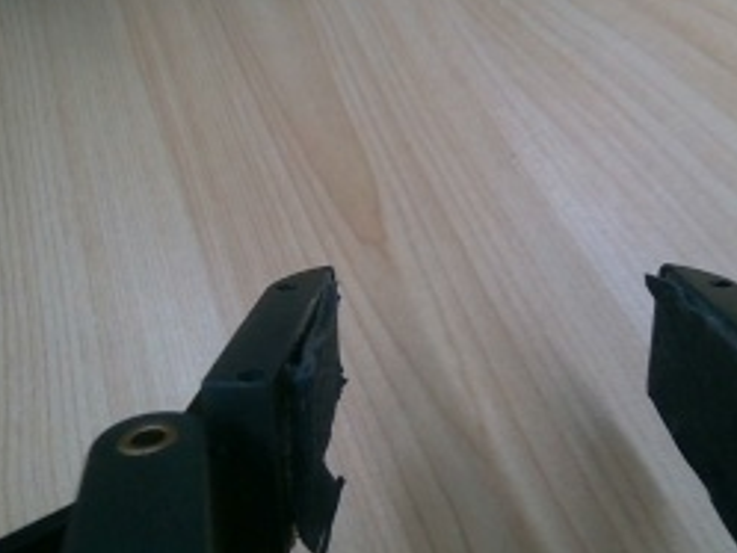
Prompt: Depth estimate for point [566, 178], please.
Response: 15 centimetres.

Prompt: From this vantage point, how far off is point [78, 93]?
Response: 20 centimetres.

Prompt: Looking at this photo, what's the depth of point [563, 178]?
Response: 15 centimetres.

Prompt: point [140, 78] or point [54, 297] nearer to camera
Response: Point [54, 297].

